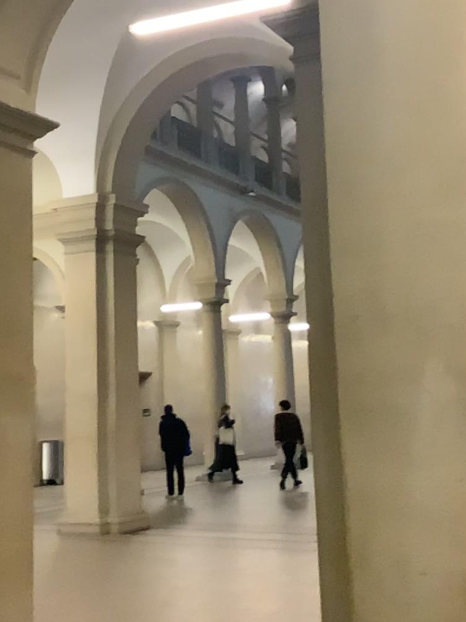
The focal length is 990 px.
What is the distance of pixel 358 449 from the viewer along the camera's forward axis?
3.58 metres

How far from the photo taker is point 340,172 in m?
3.59

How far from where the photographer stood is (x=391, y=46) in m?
3.53

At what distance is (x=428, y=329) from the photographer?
3405mm

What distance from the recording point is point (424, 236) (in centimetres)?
344

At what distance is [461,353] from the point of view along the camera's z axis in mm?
3349
